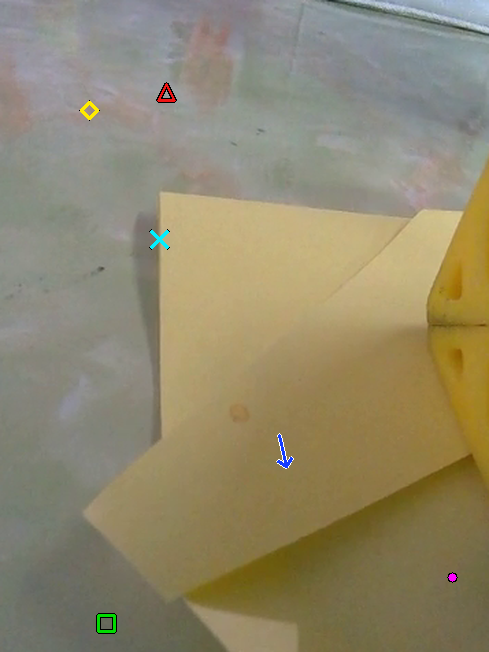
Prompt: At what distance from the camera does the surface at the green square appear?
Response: ~54 mm.

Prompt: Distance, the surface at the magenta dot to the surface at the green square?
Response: ~40 mm.

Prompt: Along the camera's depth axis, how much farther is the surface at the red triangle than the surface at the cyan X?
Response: ~76 mm.

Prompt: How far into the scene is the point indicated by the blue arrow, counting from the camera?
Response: ~70 mm.

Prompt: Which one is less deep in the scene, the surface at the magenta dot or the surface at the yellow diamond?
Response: The surface at the magenta dot.

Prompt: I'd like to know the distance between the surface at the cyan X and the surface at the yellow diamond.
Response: ~76 mm.

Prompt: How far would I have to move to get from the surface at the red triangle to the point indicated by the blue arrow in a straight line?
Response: ~154 mm.

